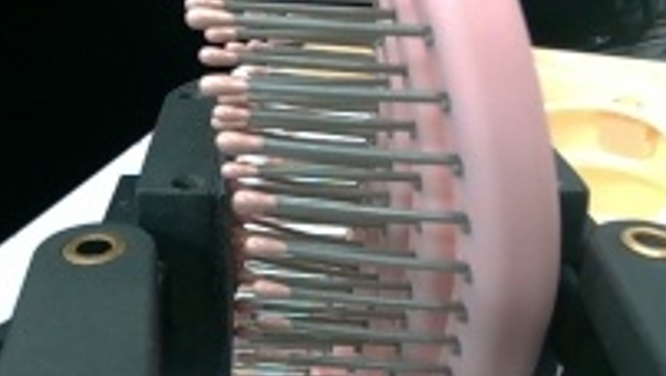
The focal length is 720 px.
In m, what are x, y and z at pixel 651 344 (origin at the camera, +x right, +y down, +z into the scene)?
(0.027, 0.013, 0.065)

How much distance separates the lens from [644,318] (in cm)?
6.8

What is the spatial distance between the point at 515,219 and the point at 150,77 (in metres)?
1.303

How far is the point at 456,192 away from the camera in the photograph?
7.7 cm

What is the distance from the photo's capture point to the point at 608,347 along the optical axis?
7.4cm

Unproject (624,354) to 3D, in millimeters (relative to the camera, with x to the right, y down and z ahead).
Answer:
(27, 15, 70)

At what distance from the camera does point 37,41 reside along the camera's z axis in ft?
3.827

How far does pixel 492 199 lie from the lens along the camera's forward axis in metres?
0.074

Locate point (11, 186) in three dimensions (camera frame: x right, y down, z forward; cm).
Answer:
(-56.6, -0.3, 122.2)

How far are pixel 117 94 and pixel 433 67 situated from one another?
4.212ft

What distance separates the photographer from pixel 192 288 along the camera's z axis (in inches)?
3.27

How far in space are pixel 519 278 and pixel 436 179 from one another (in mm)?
13

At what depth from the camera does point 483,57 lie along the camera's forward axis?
7.1cm

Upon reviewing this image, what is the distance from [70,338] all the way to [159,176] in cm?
2.5

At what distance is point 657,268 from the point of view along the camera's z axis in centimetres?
7.5

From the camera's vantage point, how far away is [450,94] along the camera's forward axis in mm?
73

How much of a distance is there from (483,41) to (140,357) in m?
0.044
